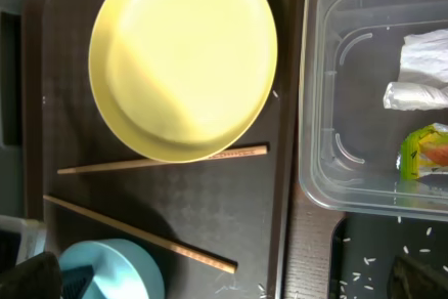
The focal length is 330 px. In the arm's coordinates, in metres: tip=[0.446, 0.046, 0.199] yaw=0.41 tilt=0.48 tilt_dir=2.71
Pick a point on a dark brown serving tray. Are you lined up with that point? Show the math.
Dark brown serving tray: at (213, 204)
Spot straight below the gripper: (298, 185)
Offset right in the image ≈ -0.080 m
Offset up in the image ≈ -0.023 m
Image right, in the arm's axes = (cos(yaw), sin(yaw)) = (cos(0.41), sin(0.41)) = (0.917, 0.399)
Image up, in the arm's axes = (-sin(yaw), cos(yaw)) = (-0.399, 0.917)
Move = offset right · image right + offset up · image up = -0.080 · (0.917, 0.399) + (-0.023) · (-0.399, 0.917) = (-0.064, -0.053) m
Goal = tip + move = (0.446, 0.046) + (-0.064, -0.053) = (0.382, -0.007) m
Length of the move = √((-0.064)² + (-0.053)²) = 0.083 m
Lined up (within 0.02 m)? 0.083 ≥ 0.02, so no
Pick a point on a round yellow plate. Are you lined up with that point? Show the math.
Round yellow plate: at (183, 49)
Spot straight below the gripper: (298, 185)
Offset right in the image ≈ -0.107 m
Offset up in the image ≈ 0.122 m
Image right, in the arm's axes = (cos(yaw), sin(yaw)) = (cos(0.41), sin(0.41)) = (0.917, 0.399)
Image up, in the arm's axes = (-sin(yaw), cos(yaw)) = (-0.399, 0.917)
Move = offset right · image right + offset up · image up = -0.107 · (0.917, 0.399) + 0.122 · (-0.399, 0.917) = (-0.147, 0.069) m
Goal = tip + move = (0.446, 0.046) + (-0.147, 0.069) = (0.299, 0.115) m
Length of the move = √((-0.147)² + 0.069²) = 0.162 m
Lined up (within 0.02 m)? 0.162 ≥ 0.02, so no
